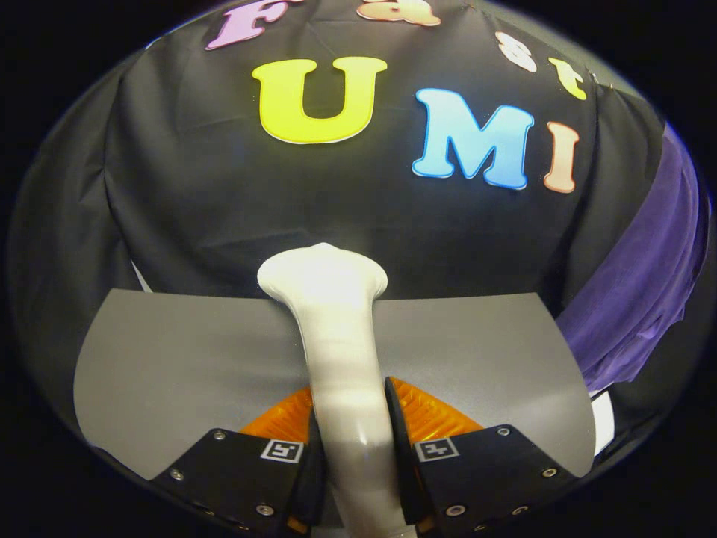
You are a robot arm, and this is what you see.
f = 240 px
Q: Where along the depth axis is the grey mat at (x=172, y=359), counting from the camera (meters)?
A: 0.158 m
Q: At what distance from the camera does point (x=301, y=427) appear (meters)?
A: 0.083 m
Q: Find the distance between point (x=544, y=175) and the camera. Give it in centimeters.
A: 57.9 cm
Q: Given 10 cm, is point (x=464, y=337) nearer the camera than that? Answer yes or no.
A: no
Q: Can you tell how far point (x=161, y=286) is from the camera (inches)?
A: 23.8 in
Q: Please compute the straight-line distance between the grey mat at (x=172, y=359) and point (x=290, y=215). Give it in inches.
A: 21.1 in
